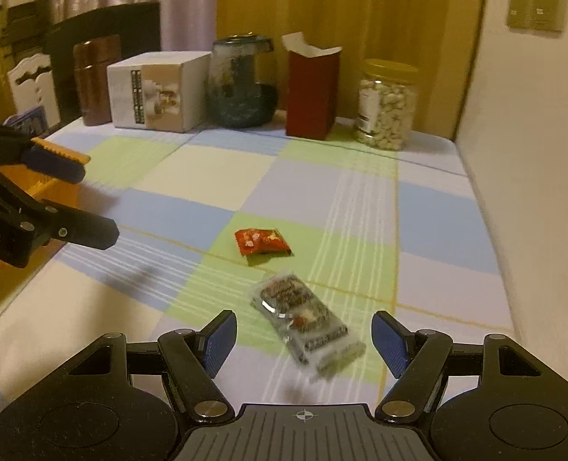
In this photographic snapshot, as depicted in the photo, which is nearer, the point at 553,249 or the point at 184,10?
the point at 553,249

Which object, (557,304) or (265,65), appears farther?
(265,65)

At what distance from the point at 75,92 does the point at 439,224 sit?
110.6 centimetres

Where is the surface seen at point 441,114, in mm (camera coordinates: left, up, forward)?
(-302, 228, 537)

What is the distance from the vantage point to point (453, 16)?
416 millimetres

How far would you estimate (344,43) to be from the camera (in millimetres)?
514

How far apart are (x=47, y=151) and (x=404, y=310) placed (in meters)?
0.314

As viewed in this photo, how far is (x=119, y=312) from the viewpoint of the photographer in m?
0.235

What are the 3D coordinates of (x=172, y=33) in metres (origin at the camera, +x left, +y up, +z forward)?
(0.612, 1.059, 1.408)

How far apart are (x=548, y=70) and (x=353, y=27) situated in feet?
1.241

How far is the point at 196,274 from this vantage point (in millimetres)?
273

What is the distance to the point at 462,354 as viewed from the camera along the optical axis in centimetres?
7.7

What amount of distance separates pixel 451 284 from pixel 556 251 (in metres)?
0.105

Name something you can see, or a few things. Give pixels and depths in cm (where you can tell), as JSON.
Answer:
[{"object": "orange tray", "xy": [55, 184]}, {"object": "small red snack packet", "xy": [262, 240], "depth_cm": 28.6}, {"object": "wall", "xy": [562, 201], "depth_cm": 18.8}, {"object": "brown canister", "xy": [96, 79], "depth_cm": 54.2}, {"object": "clear-wrapped dark snack bar", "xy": [307, 324]}]

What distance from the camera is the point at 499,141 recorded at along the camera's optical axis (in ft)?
1.122

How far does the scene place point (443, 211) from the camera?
0.361 metres

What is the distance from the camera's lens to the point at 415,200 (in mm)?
378

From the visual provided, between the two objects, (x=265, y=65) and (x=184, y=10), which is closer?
(x=265, y=65)
